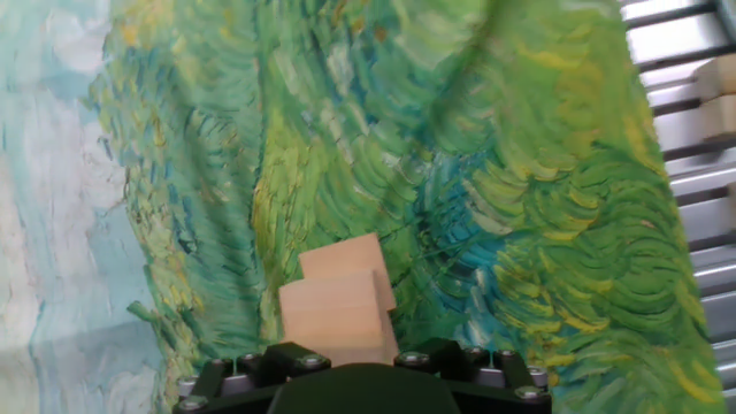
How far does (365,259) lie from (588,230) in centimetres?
19.7

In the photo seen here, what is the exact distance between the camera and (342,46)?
456 mm

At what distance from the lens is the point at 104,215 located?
44.6cm

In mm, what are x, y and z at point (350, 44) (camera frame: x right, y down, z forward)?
(-19, -138, 456)

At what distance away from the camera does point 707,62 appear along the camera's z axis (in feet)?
1.49

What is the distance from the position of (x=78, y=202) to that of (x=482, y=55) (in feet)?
1.21

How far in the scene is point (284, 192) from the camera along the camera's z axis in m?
0.45

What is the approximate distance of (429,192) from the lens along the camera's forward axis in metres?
0.45

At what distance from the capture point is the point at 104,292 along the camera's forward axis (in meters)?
0.44

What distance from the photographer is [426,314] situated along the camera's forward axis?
1.427 feet

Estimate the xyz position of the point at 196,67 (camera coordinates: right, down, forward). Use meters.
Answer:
(-0.153, -0.117, 0.454)

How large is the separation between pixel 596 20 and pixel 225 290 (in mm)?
395

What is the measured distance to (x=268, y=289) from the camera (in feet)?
1.42

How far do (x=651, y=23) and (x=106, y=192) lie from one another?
1.623ft

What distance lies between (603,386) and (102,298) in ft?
1.39

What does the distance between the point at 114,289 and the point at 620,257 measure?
426 mm

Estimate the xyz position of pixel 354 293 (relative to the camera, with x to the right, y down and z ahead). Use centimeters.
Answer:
(-1.0, 5.7, 32.4)

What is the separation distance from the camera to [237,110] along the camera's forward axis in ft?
1.48
